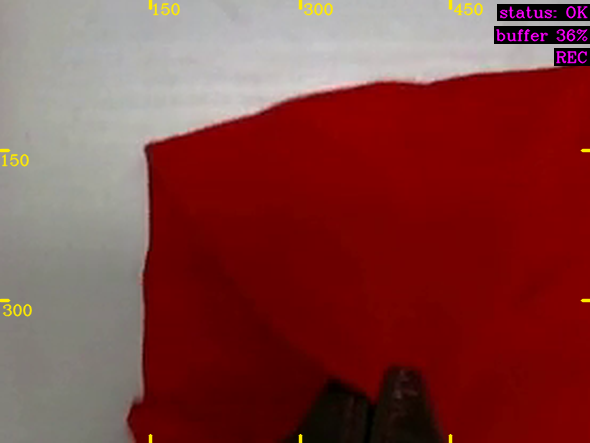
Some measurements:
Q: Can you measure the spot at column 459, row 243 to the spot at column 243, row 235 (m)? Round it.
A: 0.05 m
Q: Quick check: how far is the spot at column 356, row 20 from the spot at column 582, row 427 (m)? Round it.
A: 0.11 m
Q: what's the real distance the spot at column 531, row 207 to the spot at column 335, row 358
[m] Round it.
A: 0.06 m
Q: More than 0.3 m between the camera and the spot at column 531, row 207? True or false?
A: false
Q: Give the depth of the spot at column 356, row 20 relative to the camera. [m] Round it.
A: 0.19 m
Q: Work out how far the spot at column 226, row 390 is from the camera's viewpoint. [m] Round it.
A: 0.18 m
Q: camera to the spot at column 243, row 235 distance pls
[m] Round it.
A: 0.18 m
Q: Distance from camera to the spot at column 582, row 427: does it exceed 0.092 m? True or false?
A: true
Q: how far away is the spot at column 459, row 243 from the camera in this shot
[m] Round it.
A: 0.18 m
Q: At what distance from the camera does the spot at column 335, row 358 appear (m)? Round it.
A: 0.18 m
